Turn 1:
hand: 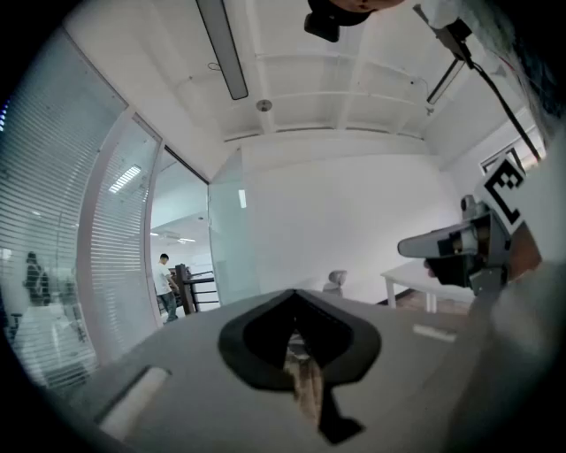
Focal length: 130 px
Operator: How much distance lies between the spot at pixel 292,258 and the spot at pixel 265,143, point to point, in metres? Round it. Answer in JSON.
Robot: {"estimate_m": 2.0}
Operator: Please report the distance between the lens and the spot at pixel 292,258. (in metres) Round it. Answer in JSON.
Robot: {"estimate_m": 1.6}
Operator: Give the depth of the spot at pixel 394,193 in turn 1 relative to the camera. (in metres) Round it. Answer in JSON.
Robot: {"estimate_m": 1.7}
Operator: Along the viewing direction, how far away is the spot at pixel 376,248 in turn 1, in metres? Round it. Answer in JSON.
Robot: {"estimate_m": 1.6}
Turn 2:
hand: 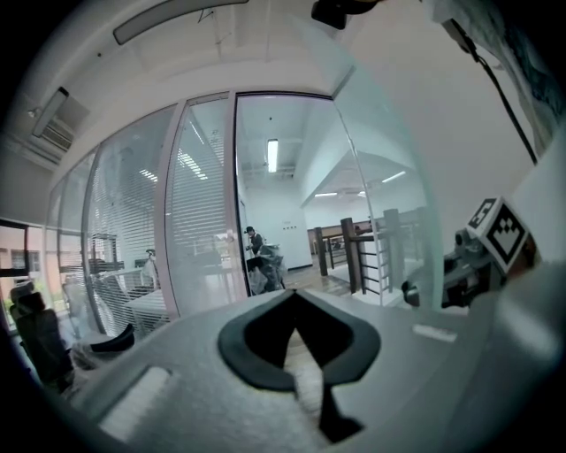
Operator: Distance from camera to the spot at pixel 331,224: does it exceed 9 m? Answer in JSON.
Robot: {"estimate": false}
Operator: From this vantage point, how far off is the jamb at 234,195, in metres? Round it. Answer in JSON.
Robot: {"estimate_m": 0.6}
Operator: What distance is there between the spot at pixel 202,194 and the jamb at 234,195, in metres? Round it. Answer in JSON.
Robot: {"estimate_m": 0.2}
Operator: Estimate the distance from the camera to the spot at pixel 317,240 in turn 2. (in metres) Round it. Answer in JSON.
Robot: {"estimate_m": 3.1}
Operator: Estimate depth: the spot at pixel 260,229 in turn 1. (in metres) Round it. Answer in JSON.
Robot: {"estimate_m": 1.7}
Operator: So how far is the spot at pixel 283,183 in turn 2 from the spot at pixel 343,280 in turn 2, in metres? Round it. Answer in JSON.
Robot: {"estimate_m": 3.4}
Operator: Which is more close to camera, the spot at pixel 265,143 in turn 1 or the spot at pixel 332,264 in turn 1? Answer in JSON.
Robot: {"estimate": "spot at pixel 332,264 in turn 1"}
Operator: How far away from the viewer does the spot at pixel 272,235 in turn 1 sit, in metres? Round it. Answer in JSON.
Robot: {"estimate_m": 1.7}
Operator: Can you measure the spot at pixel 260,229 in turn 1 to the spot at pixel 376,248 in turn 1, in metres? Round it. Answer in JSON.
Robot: {"estimate_m": 1.6}
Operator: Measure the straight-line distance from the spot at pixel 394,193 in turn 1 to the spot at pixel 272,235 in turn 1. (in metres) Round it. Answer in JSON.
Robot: {"estimate_m": 2.0}
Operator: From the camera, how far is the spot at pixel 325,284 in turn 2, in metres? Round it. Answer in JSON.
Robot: {"estimate_m": 2.4}
